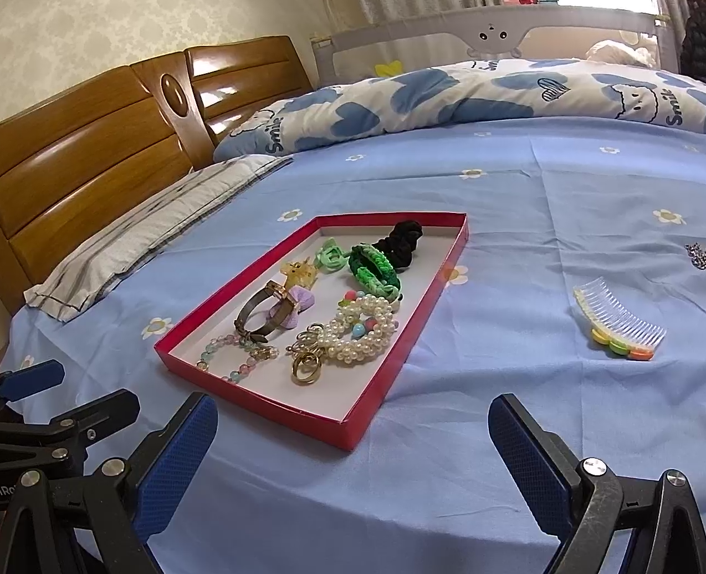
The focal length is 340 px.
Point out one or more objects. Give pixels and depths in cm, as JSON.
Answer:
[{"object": "red tray", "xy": [402, 306], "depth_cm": 29.3}, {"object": "bed", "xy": [537, 228], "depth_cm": 35.0}, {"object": "comb", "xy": [620, 328], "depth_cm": 19.6}]

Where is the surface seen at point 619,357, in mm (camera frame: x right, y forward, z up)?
(185, 179, -47)

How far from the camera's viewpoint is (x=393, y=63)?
1.501 metres

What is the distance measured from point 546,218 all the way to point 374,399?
31.8 cm

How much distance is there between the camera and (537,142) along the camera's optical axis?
24.34 inches

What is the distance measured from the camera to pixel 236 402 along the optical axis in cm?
22.5

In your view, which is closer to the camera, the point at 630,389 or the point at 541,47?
the point at 630,389

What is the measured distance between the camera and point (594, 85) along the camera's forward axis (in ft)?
2.162

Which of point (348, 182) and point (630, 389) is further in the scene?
point (348, 182)

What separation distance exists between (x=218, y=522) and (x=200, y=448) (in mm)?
107

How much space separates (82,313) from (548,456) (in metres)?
0.670

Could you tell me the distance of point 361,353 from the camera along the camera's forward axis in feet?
0.794

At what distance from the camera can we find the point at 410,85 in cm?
89.0

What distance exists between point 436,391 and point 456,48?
1707 mm

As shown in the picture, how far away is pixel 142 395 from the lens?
0.257m

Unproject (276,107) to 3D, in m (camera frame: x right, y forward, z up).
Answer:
(-0.279, 1.115, 0.664)

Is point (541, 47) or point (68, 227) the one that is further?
point (541, 47)

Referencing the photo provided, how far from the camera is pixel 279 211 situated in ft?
2.019
